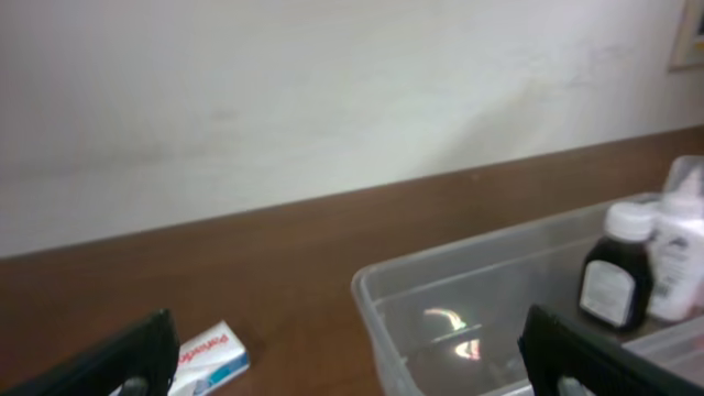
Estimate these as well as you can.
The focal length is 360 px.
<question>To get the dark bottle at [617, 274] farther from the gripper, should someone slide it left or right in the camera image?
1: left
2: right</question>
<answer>2</answer>
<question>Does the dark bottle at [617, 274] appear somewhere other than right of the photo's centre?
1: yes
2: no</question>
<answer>2</answer>
